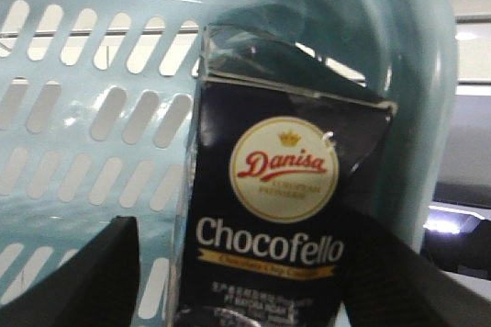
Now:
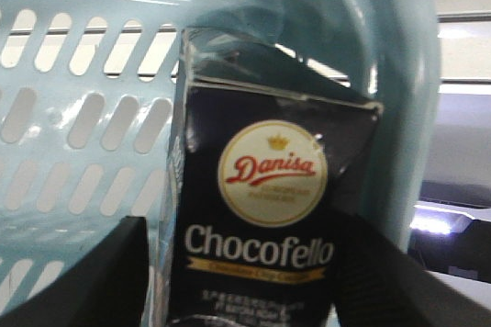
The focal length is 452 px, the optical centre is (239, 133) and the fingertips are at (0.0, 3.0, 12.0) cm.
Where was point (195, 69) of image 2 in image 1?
[211, 64]
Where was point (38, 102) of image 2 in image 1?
[62, 95]
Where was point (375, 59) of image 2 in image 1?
[391, 59]
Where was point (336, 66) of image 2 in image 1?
[354, 66]
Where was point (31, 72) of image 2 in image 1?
[57, 65]
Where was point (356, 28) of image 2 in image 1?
[373, 28]
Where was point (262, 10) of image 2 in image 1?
[284, 9]
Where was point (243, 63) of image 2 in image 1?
[259, 60]
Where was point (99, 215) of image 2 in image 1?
[119, 206]
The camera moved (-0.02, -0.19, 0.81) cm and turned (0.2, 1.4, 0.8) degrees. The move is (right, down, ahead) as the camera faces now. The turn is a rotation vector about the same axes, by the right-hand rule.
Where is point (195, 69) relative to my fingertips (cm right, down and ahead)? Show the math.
Same point in image 1: (211, 64)
Lens distortion: small
Corrected for the turn = (211, 64) rotated by (-0.2, -1.4, -0.8) degrees = (199, 66)
Parallax in x = 199 - 195 = 4 px, too small to triangulate
Depth by eye: about 10.3 cm
Right of the camera = (x - centre x) * depth / focal length = (195 - 239) * 10.3 / 452 = -1.0 cm
Down from the camera = (y - centre y) * depth / focal length = (69 - 133) * 10.3 / 452 = -1.5 cm
Offset = (right, down, depth) - fingertips = (-1.0, -1.5, 10.3) - (0.0, 3.0, 12.0) = (-1.0, -4.5, -1.7) cm
Between the fingers? no
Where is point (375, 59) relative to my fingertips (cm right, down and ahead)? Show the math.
Same point in image 1: (391, 59)
Lens distortion: small
Corrected for the turn = (391, 59) rotated by (-0.2, -1.4, -0.8) degrees = (378, 59)
Parallax in x = 378 - 375 = 3 px, too small to triangulate
Depth by eye: about 11.7 cm
Right of the camera = (x - centre x) * depth / focal length = (375 - 239) * 11.7 / 452 = 3.5 cm
Down from the camera = (y - centre y) * depth / focal length = (59 - 133) * 11.7 / 452 = -1.9 cm
Offset = (right, down, depth) - fingertips = (3.5, -1.9, 11.7) - (0.0, 3.0, 12.0) = (3.5, -4.9, -0.3) cm
Between the fingers? no
